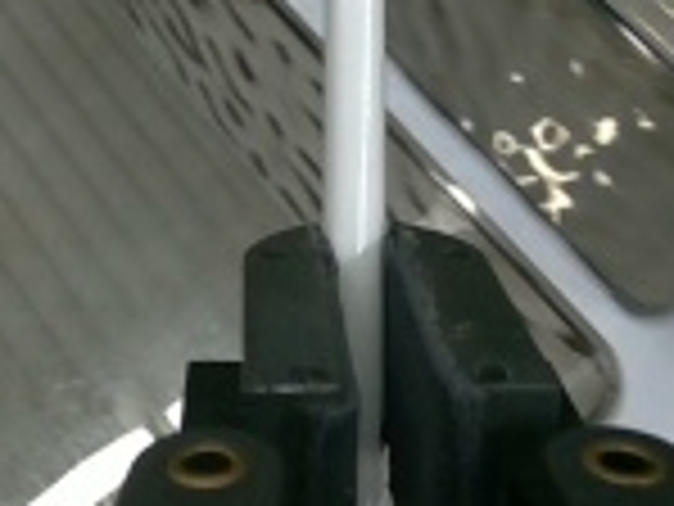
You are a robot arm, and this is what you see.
From where this photo was taken, how far away is the spot at pixel 15,169 (inches)? No need to be exact. Digits only.

10

Can you tell how far the stick at 355,38 is from the camera (inches)? No need to be exact. Digits only.

4

Of the spot at pixel 74,155 and the spot at pixel 504,467, is the latter farther from the camera?

No

How much distance separates the camera from the spot at pixel 151,259 (inches)? No need to be exact. Digits only.

10

how far away is the spot at pixel 662,164 from the camera in this shot
Report lengths in inches. No need to be exact. Digits only.

9

Give the depth of the spot at pixel 219,146 relative to the camera. Report lengths in inches. No need to be exact. Digits only.

10

Does the spot at pixel 142,110 fall at a range of less than 20 inches from the camera?

Yes

